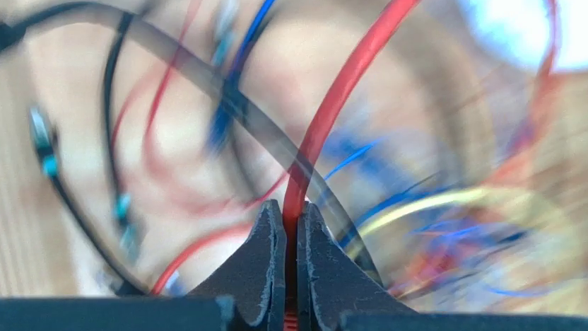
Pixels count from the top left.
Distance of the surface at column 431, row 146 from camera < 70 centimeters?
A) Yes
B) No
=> A
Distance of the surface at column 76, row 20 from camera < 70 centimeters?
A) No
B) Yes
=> B
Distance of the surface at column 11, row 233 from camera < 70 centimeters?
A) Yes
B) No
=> A
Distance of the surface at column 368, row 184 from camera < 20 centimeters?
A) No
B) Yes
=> A
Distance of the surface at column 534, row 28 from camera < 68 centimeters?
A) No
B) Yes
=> B
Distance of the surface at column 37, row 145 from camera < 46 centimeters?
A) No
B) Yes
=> B
